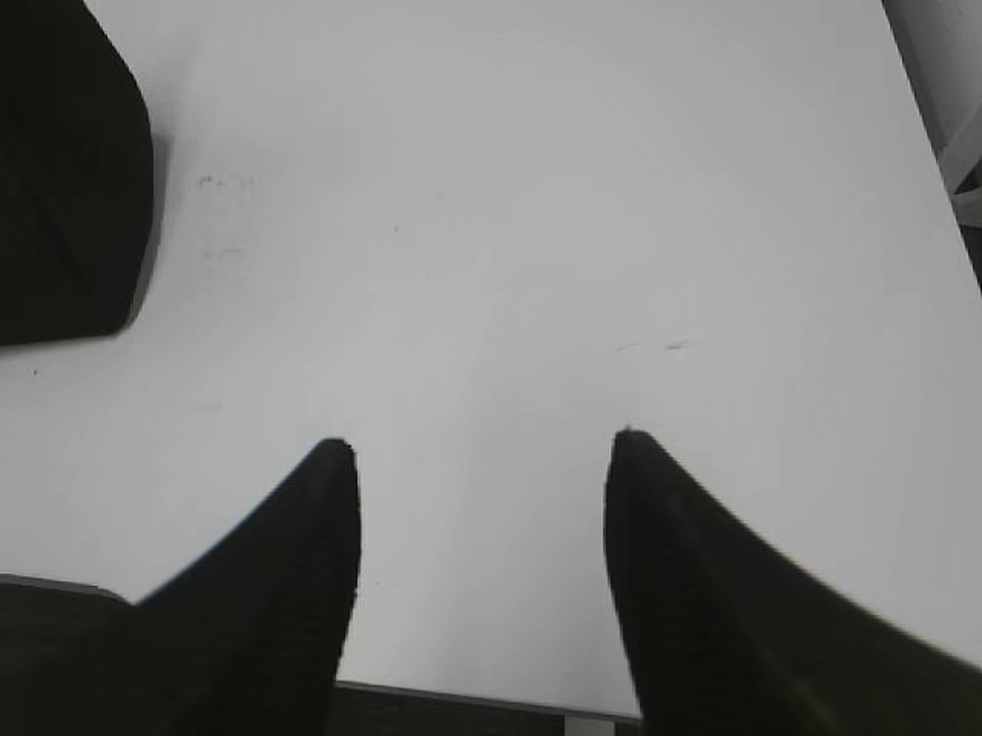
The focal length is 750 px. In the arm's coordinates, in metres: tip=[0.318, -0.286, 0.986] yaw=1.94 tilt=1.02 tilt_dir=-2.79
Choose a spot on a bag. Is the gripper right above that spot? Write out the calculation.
Bag: at (62, 170)
Where the gripper would land: (459, 712)
Offset right in the image ~ -0.169 m
Offset up in the image ~ 0.192 m
Image right, in the arm's axes = (cos(yaw), sin(yaw)) = (cos(1.94), sin(1.94)) = (-0.361, 0.933)
Image up, in the arm's axes = (-sin(yaw), cos(yaw)) = (-0.933, -0.361)
Move = offset right * image right + offset up * image up = -0.169 * (-0.361, 0.933) + 0.192 * (-0.933, -0.361) = (-0.118, -0.227) m
New position = tip + move = (0.318, -0.286) + (-0.118, -0.227) = (0.200, -0.513) m
Length of the move = sqrt((-0.118)**2 + (-0.227)**2) = 0.256 m
Lined up (within 0.02 m)? 0.256 >= 0.02, so no
